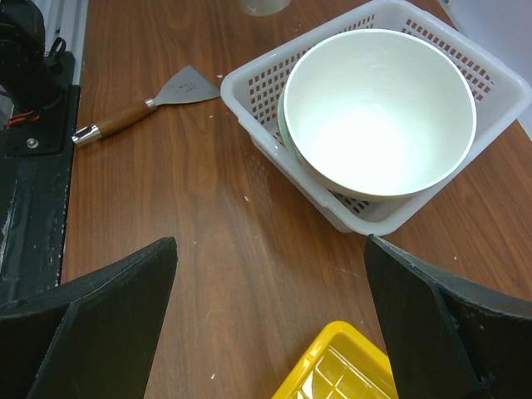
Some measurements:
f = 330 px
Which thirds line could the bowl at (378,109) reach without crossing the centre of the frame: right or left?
Right
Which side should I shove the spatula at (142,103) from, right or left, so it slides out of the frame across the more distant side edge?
Left
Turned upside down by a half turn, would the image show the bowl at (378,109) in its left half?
Yes
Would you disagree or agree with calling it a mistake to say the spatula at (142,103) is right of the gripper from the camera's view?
Agree
